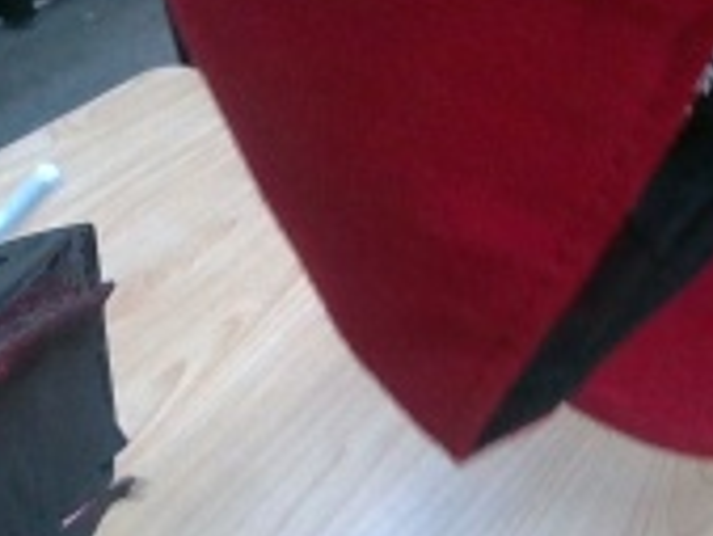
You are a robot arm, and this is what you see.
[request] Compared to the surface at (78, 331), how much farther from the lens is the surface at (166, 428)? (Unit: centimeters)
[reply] 30.5
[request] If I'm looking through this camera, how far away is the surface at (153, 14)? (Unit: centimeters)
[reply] 237.9
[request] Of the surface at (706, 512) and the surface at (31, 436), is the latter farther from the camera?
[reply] No.
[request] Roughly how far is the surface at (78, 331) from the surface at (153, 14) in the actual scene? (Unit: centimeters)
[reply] 243.1
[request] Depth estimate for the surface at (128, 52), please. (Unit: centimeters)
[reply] 219.8
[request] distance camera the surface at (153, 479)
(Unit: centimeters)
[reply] 37.3
